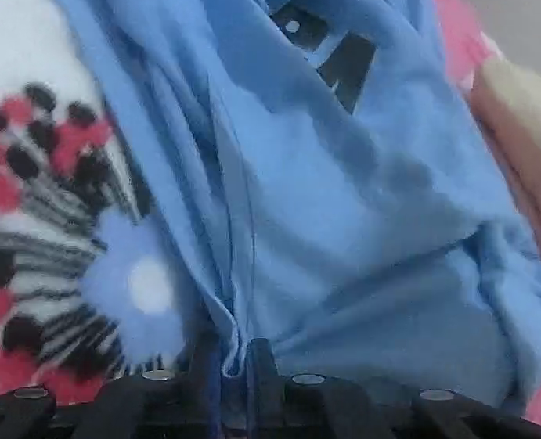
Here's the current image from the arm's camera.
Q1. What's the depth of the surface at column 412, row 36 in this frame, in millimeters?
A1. Around 278 millimeters.

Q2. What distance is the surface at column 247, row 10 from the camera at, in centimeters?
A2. Approximately 21.1 centimeters.

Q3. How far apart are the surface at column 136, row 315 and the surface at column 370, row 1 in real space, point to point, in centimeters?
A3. Roughly 20.9 centimeters.

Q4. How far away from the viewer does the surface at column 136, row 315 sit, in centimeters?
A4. Approximately 13.7 centimeters.

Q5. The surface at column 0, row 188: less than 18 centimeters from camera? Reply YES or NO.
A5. YES

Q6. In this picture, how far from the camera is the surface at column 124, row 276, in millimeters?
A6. Somewhere near 139 millimeters.

